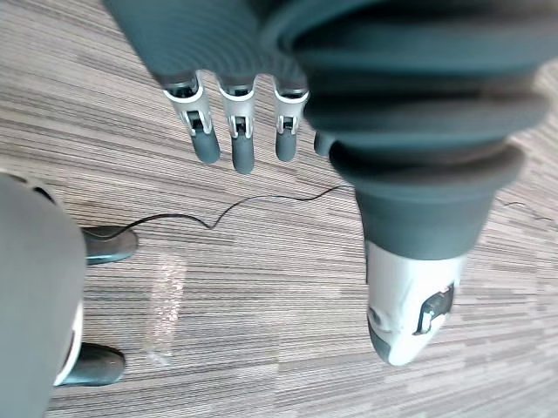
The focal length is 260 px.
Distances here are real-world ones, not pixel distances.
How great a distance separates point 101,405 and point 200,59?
664 millimetres

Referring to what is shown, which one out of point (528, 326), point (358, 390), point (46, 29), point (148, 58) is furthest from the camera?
point (528, 326)

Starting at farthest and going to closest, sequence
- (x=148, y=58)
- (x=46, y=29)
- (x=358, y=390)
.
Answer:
(x=358, y=390) > (x=46, y=29) > (x=148, y=58)

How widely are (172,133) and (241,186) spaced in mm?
184

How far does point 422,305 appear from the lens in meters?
0.08

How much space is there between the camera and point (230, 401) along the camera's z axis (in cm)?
59.9

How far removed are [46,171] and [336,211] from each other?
637mm

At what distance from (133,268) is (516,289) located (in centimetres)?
135.2

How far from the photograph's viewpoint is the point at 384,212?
0.221ft

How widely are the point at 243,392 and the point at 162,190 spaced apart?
0.49 meters

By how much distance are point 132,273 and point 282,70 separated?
1.873 feet

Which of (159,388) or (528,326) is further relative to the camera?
(528,326)

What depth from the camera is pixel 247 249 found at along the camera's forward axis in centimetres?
62.8

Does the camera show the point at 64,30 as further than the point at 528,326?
No

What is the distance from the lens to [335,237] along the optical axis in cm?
73.7

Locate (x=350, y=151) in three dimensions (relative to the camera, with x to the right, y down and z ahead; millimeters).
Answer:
(16, -16, 63)

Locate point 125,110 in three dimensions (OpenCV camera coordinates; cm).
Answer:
(-31.9, -21.3, 52.6)

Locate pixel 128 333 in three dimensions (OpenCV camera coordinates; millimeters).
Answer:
(-309, 229, 519)

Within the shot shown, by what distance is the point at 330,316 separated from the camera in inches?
28.44

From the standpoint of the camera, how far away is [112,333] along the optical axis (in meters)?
0.51

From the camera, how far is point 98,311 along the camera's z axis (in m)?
0.50

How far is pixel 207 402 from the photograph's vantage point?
577mm

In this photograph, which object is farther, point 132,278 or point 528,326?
point 528,326
